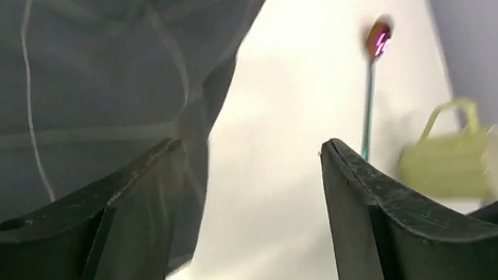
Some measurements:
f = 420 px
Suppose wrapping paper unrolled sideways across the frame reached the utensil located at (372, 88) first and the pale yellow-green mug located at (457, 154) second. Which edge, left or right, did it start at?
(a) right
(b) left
b
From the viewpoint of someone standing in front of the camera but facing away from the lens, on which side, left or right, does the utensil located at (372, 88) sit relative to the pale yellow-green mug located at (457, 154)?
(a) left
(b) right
a
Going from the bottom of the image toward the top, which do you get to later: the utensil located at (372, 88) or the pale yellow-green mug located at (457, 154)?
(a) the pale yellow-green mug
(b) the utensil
b
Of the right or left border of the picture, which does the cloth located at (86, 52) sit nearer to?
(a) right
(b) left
b
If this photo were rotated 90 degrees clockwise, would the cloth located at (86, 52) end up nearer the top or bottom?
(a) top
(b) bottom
a
